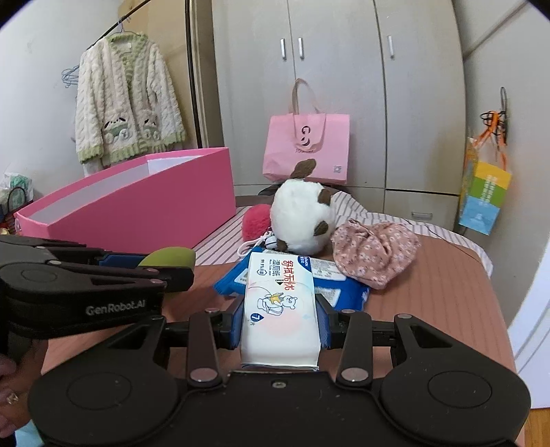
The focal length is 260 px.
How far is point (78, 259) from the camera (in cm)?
13.9
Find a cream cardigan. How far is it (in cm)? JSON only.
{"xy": [129, 115], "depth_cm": 88.2}
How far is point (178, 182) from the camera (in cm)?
27.5
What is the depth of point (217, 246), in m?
0.320
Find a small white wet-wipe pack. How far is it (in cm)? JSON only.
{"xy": [279, 334], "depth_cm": 11.3}
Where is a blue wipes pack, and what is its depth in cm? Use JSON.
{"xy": [344, 292], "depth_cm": 19.9}
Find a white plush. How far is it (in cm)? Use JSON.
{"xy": [296, 211], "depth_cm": 25.3}
